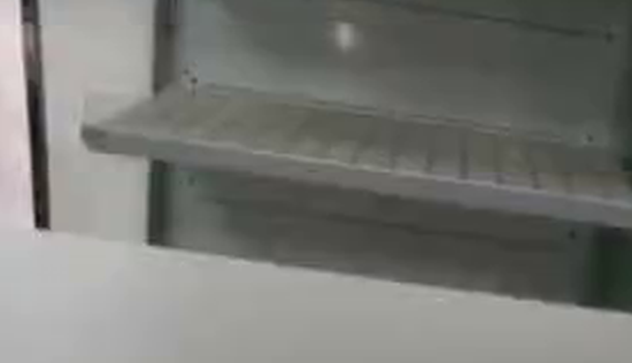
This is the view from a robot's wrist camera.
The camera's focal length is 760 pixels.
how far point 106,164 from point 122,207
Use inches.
5.2 in
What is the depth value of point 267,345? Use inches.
20.2 in
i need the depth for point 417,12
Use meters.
1.464 m
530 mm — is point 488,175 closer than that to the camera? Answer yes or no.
No
